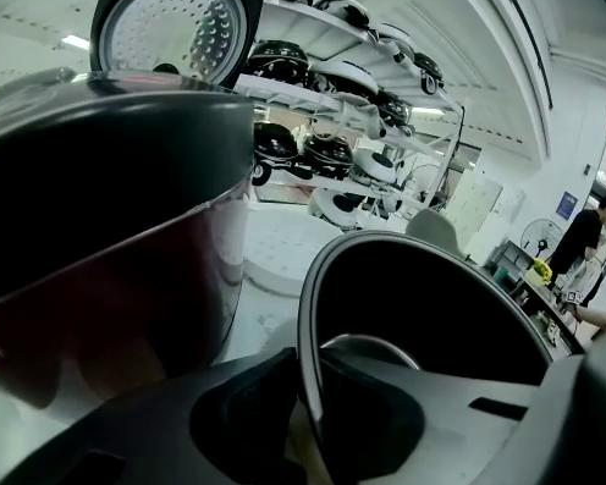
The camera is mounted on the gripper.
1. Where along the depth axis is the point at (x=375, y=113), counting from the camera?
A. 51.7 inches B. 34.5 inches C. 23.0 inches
B. 34.5 inches
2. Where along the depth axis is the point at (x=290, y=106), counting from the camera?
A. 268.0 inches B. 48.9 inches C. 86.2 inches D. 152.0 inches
B. 48.9 inches
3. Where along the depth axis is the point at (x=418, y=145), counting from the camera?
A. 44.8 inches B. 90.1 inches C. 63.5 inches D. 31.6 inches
A. 44.8 inches
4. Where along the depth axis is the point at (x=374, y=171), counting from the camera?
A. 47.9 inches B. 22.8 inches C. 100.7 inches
A. 47.9 inches
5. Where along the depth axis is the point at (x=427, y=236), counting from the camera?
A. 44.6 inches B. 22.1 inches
A. 44.6 inches
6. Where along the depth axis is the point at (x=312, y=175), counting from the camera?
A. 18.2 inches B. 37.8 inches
B. 37.8 inches
